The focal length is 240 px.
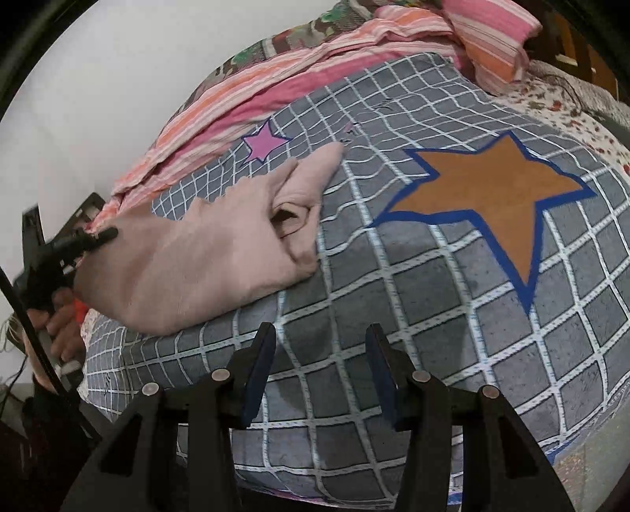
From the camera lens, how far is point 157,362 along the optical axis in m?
0.218

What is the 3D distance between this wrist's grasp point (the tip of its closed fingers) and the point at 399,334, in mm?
45

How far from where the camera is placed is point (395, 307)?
0.138 metres

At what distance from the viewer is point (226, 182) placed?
46.5 centimetres

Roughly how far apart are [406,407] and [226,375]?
0.063 m

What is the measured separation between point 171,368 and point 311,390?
6.47 inches

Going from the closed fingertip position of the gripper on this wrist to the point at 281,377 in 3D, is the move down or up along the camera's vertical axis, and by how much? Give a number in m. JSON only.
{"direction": "down", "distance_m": 0.041}

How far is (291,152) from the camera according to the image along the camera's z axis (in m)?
0.392

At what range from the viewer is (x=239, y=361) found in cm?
8.8

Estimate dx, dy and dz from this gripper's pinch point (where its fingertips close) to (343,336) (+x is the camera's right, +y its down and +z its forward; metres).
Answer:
(0.013, 0.005, 0.016)

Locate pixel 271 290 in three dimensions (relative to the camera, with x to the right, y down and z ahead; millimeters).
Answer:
(-36, 16, 178)

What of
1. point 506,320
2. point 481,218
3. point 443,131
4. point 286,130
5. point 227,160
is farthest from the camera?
point 227,160

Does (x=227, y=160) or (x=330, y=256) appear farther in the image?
(x=227, y=160)

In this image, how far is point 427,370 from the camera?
0.122m

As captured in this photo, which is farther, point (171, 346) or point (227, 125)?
point (227, 125)

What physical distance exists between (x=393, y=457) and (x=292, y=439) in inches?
2.79

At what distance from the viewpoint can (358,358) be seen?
136 mm

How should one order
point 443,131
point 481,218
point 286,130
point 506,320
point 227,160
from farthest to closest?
point 227,160 → point 286,130 → point 443,131 → point 481,218 → point 506,320

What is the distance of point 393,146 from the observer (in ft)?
0.791

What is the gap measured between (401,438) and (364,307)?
85 millimetres

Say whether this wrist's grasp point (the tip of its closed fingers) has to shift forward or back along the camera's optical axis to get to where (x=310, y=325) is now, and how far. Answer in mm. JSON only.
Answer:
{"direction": "forward", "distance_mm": 29}

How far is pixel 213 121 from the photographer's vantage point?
0.452 meters

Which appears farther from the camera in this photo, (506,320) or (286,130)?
(286,130)

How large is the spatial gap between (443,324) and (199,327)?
20.0 centimetres

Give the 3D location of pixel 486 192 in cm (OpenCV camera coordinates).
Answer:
(12.0, -5.5, 13.9)

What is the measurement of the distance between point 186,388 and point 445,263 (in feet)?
0.487

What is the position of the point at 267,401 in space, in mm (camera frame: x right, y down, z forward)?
(-39, 99, 160)
